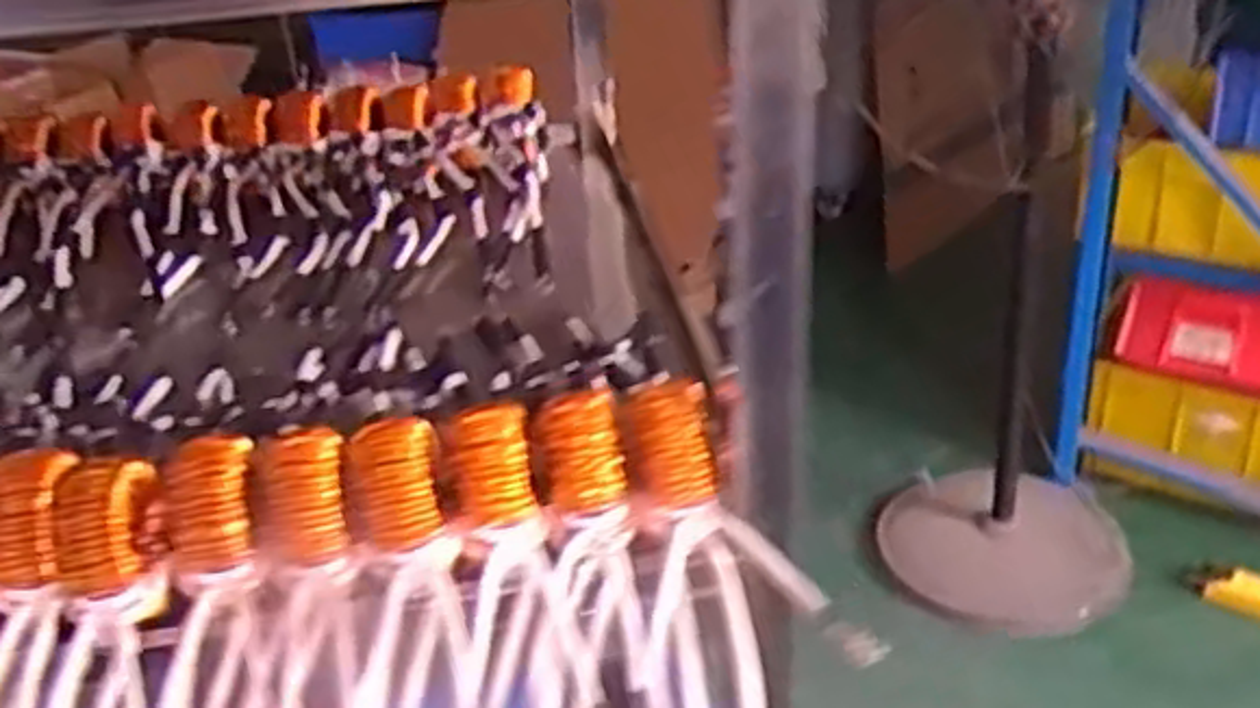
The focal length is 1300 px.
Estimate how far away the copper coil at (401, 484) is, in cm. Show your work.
Edges: (387, 417), (402, 551)
True size ≈ 7.6 cm
Size in the image = sqrt((402 - 387)^2 + (551 - 417)^2) = 135 px
Distance from the camera = focal length * true size / size in the image = 1300 * 7.6 / 135 = 73.2 cm
